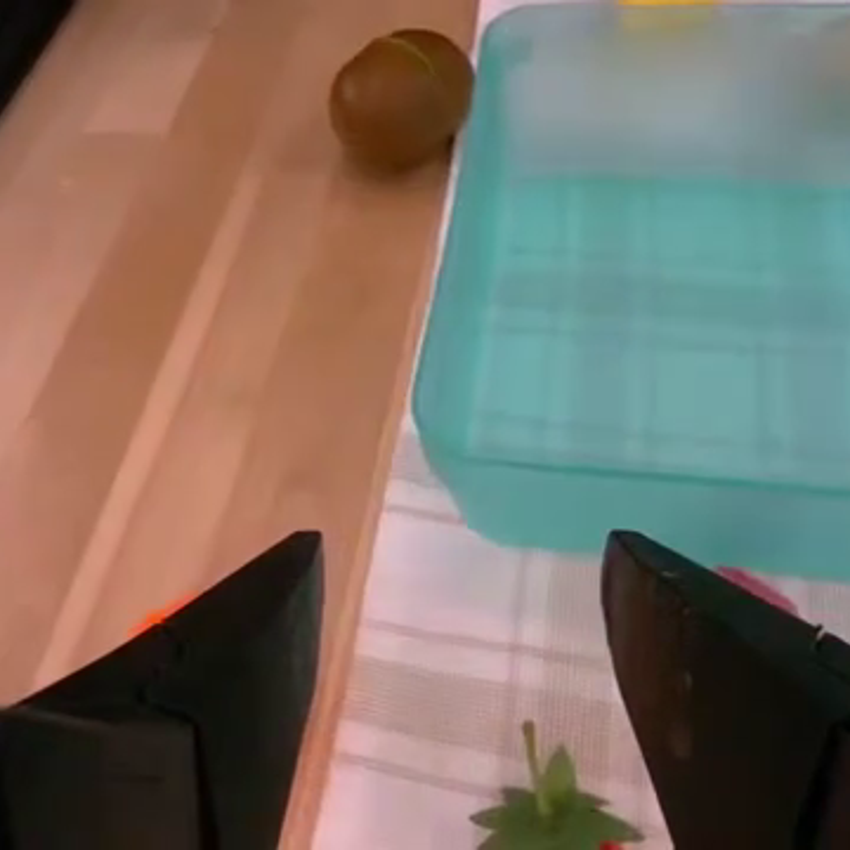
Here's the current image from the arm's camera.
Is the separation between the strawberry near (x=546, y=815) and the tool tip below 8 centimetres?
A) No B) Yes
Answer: A)
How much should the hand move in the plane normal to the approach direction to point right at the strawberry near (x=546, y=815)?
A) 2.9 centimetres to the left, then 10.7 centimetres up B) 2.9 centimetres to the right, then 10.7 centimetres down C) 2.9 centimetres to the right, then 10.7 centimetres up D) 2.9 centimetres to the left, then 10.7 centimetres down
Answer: B)
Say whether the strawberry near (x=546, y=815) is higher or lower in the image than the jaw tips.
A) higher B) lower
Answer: B)
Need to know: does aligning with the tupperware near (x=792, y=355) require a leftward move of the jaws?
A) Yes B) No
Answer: B)
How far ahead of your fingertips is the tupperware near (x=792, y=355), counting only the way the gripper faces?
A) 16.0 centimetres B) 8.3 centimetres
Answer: A)
